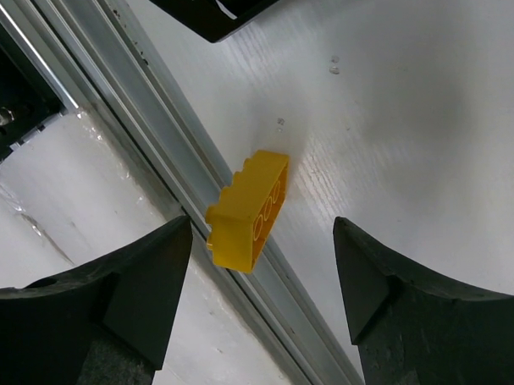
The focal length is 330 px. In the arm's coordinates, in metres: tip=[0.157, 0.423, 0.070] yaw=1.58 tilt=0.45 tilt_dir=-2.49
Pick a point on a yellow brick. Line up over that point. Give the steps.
Yellow brick: pixel (248, 210)
Going straight down, the gripper lands at: (261, 223)
Offset right in the picture ≈ -0.006 m
Offset up in the picture ≈ 0.006 m
Picture right, in the arm's axes = (cos(yaw), sin(yaw)) = (cos(1.58), sin(1.58)) = (-0.009, 1.000)
Picture up, in the arm's axes = (-sin(yaw), cos(yaw)) = (-1.000, -0.009)
Move = offset right × picture right + offset up × picture up = -0.006 × (-0.009, 1.000) + 0.006 × (-1.000, -0.009) = (-0.006, -0.006) m
Goal = tip + move = (0.157, 0.423) + (-0.006, -0.006) = (0.151, 0.417) m
Length of the move = √((-0.006)² + (-0.006)²) = 0.008 m
Lined up before moving (within 0.02 m)? 0.008 < 0.02, so yes
